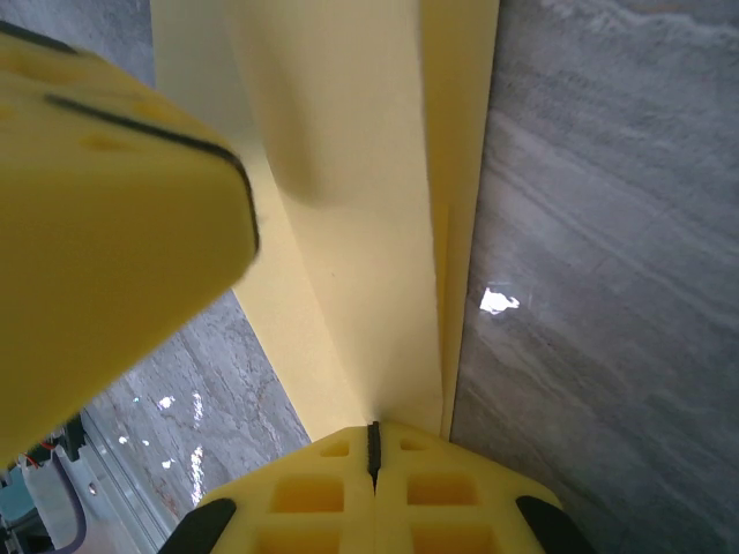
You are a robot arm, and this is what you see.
Query: Which is the closer of the two, the spot at pixel <74, 345> or the spot at pixel <422, 230>?
Result: spot at pixel <74, 345>
Query: Figure out whether the spot at pixel <139, 420> or the spot at pixel <326, 356> is nearer the camera.
Result: spot at pixel <326, 356>
Query: how far is it the spot at pixel <706, 38> to the paper @ <370, 208>
In millimetres, please. Digits only.
Result: 51
